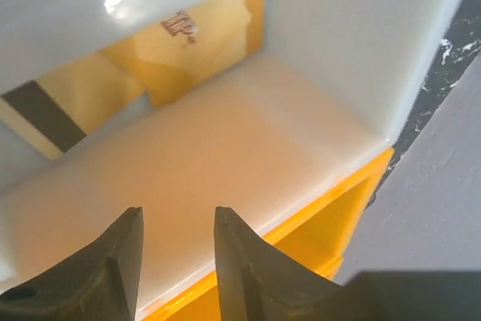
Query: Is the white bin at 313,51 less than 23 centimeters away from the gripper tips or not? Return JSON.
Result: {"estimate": true}
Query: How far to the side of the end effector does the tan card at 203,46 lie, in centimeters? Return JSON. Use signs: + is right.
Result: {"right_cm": 1.1}
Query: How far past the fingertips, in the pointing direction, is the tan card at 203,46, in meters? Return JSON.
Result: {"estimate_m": 0.072}
